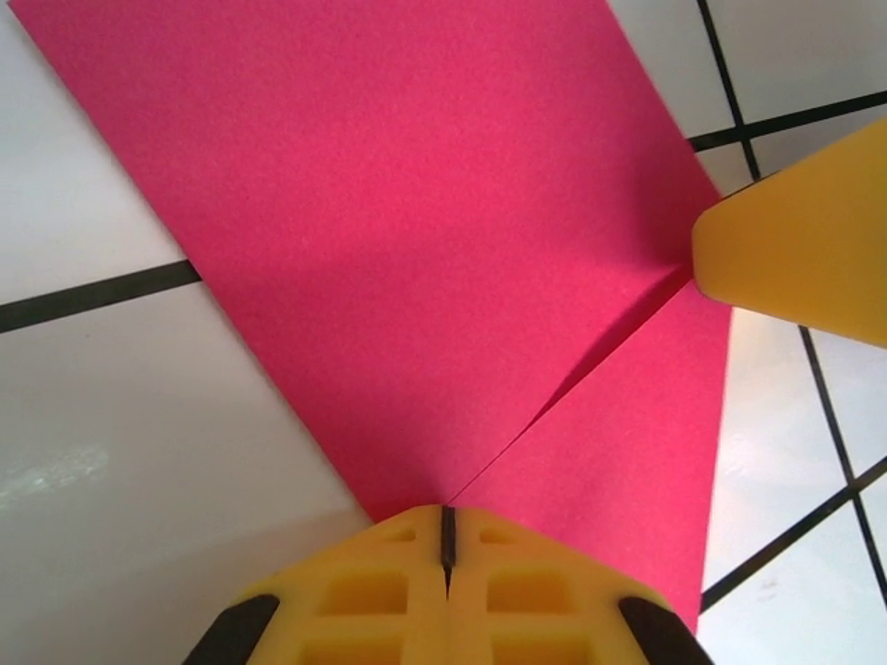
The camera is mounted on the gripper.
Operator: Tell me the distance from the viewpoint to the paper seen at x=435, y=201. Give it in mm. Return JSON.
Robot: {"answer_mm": 105}
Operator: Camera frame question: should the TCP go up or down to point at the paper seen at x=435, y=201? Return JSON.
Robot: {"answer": "up"}
